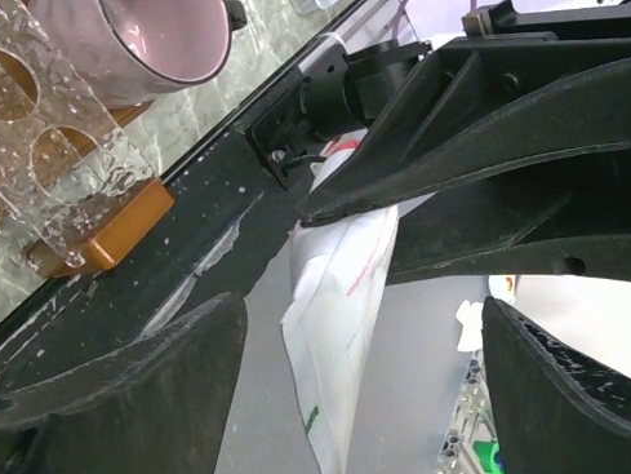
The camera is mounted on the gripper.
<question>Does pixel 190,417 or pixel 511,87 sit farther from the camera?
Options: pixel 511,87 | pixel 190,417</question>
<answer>pixel 511,87</answer>
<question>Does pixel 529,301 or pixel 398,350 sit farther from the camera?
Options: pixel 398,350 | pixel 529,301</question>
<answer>pixel 529,301</answer>
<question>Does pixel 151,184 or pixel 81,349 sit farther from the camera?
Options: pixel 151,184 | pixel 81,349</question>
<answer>pixel 81,349</answer>
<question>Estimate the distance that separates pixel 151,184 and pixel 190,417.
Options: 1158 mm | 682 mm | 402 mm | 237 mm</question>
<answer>237 mm</answer>
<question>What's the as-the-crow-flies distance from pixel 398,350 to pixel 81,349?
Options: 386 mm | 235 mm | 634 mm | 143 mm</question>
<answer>386 mm</answer>
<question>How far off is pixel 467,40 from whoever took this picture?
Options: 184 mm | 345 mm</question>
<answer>184 mm</answer>
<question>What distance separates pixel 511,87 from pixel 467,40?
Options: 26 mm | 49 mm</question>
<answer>26 mm</answer>
